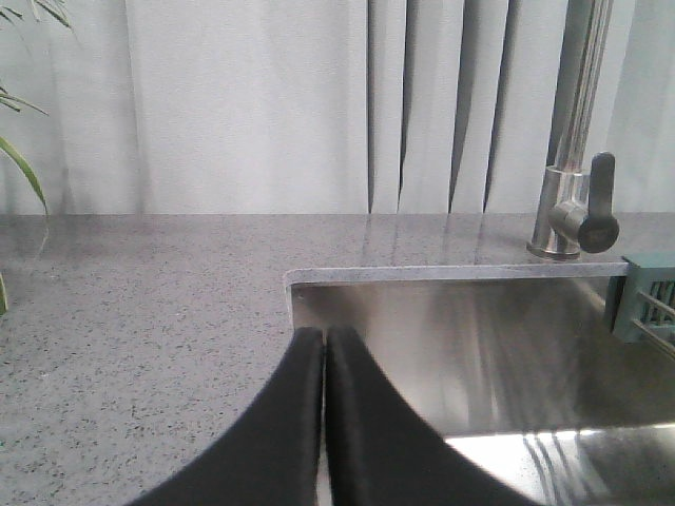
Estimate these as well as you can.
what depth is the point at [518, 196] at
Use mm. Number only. 699
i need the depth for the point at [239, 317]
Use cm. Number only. 40.8
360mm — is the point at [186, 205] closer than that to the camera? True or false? false
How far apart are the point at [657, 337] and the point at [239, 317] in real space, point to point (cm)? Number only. 43.1
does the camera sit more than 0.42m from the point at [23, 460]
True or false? false
